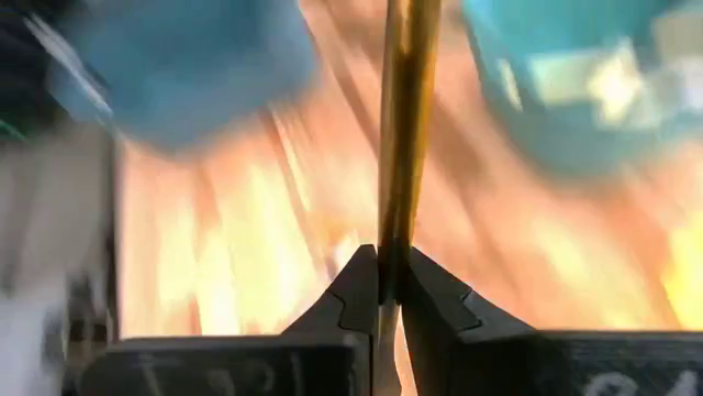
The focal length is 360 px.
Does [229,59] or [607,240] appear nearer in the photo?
[607,240]

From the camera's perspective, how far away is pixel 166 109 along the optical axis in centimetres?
53.0

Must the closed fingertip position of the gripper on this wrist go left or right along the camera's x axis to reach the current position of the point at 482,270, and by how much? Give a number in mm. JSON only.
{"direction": "right", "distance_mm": 90}

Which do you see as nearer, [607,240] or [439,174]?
[607,240]

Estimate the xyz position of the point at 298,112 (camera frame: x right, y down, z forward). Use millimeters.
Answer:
(-74, -104, 436)

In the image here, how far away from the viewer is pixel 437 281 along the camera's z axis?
8.0 cm

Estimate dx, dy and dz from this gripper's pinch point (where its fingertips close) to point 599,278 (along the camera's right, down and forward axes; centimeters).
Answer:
(16.7, 4.2, 15.2)

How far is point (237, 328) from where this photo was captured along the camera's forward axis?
33.1 cm

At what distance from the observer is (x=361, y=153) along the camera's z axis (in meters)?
0.379

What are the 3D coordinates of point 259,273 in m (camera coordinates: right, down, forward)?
(-0.097, 0.075, 0.351)

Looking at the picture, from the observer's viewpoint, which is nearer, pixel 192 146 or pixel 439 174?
pixel 439 174

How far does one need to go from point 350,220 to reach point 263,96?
0.620 feet

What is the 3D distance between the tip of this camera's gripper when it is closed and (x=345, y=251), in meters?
0.227

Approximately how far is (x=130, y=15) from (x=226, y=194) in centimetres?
27.3

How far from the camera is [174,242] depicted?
403mm

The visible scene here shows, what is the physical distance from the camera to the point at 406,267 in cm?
8.9

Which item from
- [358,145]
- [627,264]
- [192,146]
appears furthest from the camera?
[192,146]

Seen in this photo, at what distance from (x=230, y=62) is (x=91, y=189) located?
26.7cm

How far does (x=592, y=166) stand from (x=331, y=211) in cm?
23.3

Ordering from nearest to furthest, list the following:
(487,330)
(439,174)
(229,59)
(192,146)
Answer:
(487,330), (439,174), (192,146), (229,59)

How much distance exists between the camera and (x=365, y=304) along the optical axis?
6.9 cm

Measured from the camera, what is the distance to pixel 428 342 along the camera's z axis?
0.072 meters

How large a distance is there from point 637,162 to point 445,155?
155 millimetres

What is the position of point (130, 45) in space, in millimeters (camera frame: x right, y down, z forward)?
(-310, -205, 478)

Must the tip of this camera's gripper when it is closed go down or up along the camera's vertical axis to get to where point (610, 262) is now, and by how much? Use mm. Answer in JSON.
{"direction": "down", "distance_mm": 30}

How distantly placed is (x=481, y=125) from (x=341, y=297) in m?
0.317

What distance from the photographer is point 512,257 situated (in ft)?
0.940
